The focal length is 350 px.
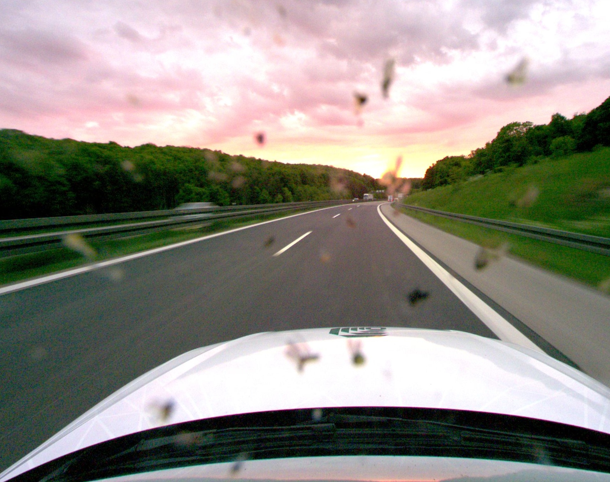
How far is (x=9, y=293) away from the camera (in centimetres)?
671

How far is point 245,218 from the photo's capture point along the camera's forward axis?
24903 mm

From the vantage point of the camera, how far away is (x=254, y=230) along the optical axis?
58.1ft

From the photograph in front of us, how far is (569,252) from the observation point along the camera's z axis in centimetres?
684

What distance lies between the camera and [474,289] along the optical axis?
5532mm

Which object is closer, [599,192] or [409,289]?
[409,289]

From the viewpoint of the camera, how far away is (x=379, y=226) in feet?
58.8

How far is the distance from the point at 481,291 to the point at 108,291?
620cm

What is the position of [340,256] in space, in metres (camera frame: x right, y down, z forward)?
(0.98, 0.38, 9.16)

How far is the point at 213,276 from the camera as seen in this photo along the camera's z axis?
24.2 feet

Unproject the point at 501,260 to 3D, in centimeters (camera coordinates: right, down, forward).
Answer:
(454, 47, 759)

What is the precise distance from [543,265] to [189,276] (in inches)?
287

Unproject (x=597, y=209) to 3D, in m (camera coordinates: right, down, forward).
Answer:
(9.45, -0.94, 9.99)

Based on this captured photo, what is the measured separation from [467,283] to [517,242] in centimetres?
398

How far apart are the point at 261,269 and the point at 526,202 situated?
13047 millimetres

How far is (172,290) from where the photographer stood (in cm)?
644

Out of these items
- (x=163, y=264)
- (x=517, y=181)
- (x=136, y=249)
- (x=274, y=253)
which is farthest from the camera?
(x=517, y=181)

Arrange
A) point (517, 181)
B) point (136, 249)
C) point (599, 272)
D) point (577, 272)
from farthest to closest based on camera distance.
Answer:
point (517, 181), point (136, 249), point (577, 272), point (599, 272)

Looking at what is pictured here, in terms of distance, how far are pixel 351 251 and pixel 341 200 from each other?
69.4 m

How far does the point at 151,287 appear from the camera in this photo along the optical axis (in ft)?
22.0

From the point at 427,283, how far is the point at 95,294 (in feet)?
18.0

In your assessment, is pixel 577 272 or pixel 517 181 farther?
pixel 517 181

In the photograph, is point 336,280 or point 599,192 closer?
point 336,280
